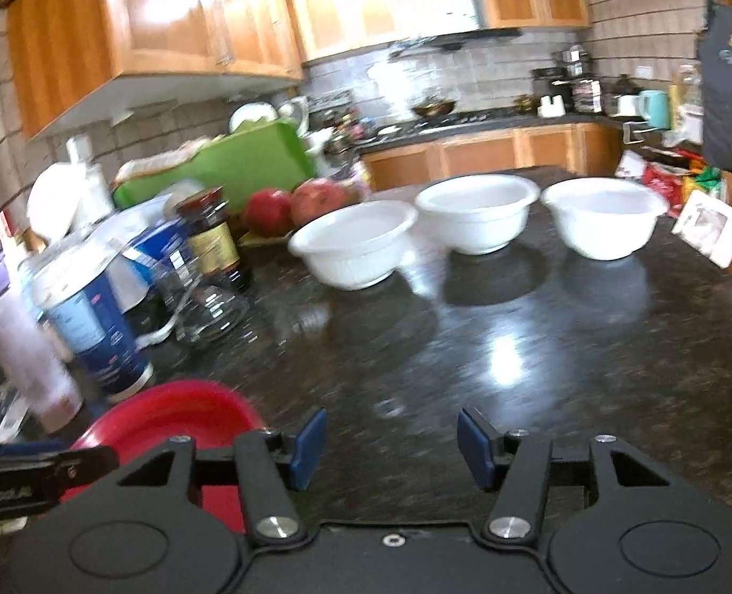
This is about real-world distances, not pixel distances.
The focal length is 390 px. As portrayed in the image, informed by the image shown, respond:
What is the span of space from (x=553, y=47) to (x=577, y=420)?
3.105 metres

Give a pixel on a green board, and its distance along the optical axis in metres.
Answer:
(228, 167), 0.636 metres

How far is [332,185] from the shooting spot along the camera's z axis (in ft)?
1.668

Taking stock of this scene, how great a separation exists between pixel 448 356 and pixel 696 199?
150.8 centimetres

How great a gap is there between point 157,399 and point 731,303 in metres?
0.449

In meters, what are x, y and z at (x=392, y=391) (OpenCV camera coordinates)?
(0.017, 0.059, 0.244)

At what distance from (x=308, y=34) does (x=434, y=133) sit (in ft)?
3.513

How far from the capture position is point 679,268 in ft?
0.894

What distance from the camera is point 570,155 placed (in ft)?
7.235

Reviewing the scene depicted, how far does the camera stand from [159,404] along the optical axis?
0.831 feet

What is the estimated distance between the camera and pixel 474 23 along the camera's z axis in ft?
6.723

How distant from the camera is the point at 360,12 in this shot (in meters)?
2.065

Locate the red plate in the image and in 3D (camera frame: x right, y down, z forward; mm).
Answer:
(175,415), at (-139, 83, 252)

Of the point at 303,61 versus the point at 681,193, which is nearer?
the point at 681,193

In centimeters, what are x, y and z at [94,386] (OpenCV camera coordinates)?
(-29.8, 9.1, 34.7)

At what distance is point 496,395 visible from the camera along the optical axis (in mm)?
217

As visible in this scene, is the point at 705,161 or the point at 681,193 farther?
the point at 681,193

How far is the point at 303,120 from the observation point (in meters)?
2.427

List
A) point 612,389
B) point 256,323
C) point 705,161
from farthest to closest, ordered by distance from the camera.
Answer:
point 705,161 > point 256,323 > point 612,389
